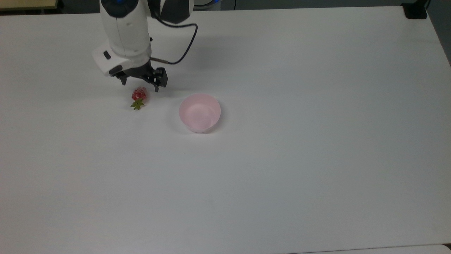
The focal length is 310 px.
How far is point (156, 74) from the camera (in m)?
0.816
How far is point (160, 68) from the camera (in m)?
0.812
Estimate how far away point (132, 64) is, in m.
0.713
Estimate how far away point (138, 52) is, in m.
0.680
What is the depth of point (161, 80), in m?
0.825
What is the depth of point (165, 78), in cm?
85.5
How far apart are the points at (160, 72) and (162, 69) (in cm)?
1.1
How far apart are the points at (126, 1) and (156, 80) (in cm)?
29.9
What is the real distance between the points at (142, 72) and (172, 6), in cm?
19.4
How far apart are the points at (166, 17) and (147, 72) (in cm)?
17.5
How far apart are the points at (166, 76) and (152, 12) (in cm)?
20.9
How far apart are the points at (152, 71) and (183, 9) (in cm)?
20.7
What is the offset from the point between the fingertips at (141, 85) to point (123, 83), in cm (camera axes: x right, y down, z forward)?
-4.5, -0.2, -1.8
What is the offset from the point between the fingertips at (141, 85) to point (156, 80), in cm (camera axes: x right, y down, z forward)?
5.5, -0.6, -4.2
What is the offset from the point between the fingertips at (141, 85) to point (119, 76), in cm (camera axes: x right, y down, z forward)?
-4.4, -1.6, -5.3
